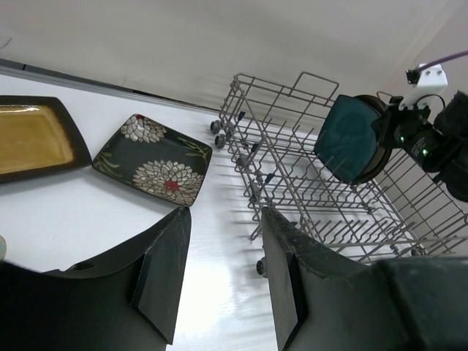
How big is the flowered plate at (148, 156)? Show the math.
Real span: about 19.1 cm
Opposite edges: (110, 139), (203, 181)
Span in pixels = sqrt((203 - 110)^2 + (181 - 139)^2) = 102 px
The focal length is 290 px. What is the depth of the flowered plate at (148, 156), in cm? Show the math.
Distance from the camera = focal length * real span / span in pixels = 290 * 19.1 / 102 = 54.3 cm
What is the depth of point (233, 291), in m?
0.45
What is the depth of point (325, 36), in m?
0.76
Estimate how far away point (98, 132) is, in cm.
56.0
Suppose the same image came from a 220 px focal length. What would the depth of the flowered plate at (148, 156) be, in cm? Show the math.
Distance from the camera = focal length * real span / span in pixels = 220 * 19.1 / 102 = 41.2 cm
